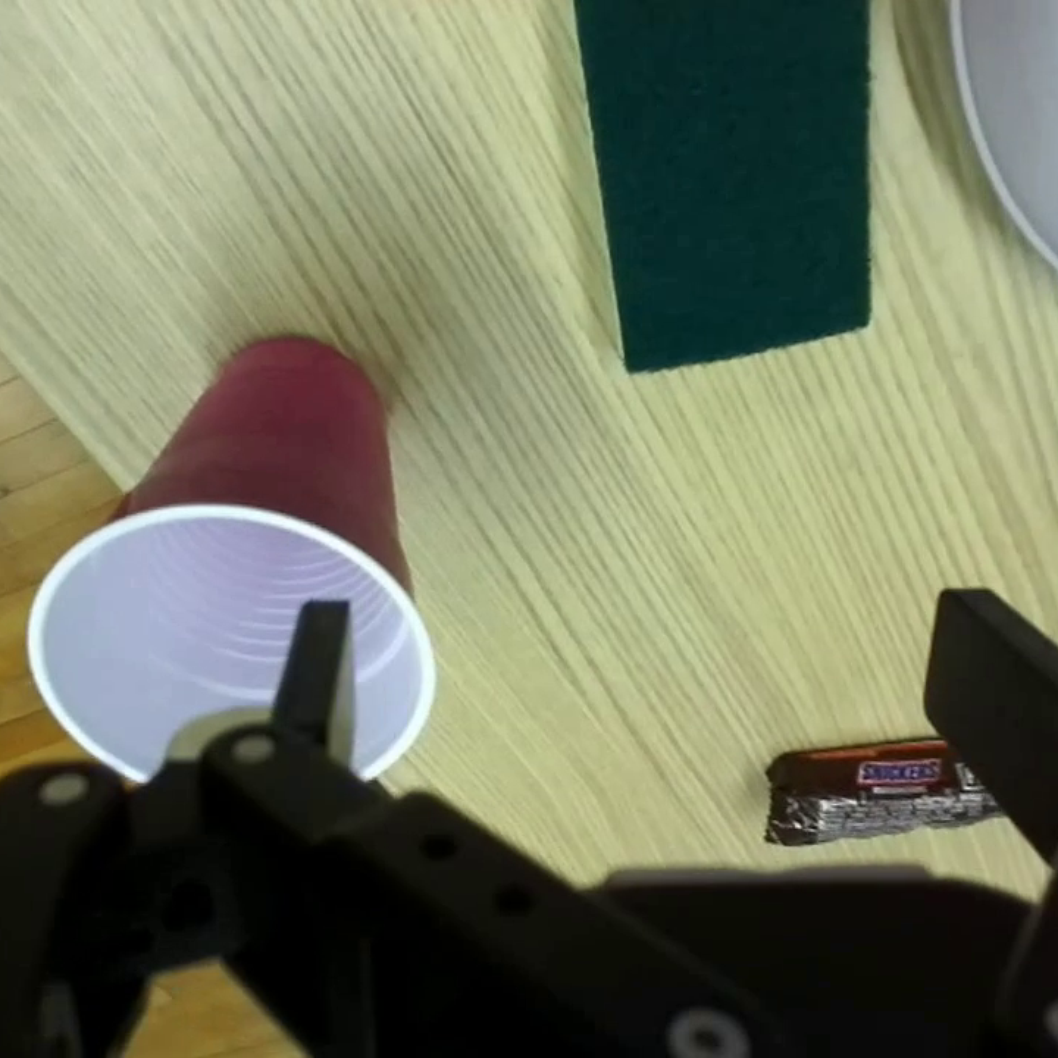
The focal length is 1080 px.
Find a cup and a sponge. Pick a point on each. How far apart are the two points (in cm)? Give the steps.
Cup: pixel (199, 592), depth ≈ 28.6 cm
Sponge: pixel (728, 78), depth ≈ 27.3 cm
Difference in the image plane ≈ 18.9 cm
Depth difference = 28.6 - 27.3 = 1.3 cm
Straight-line distance = √(difference in the image plane² + depth difference²) = √(18.9² + 1.3²) = 18.9 cm
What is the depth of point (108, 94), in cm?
29.0
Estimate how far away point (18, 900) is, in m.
0.093
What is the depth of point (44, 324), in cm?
32.6
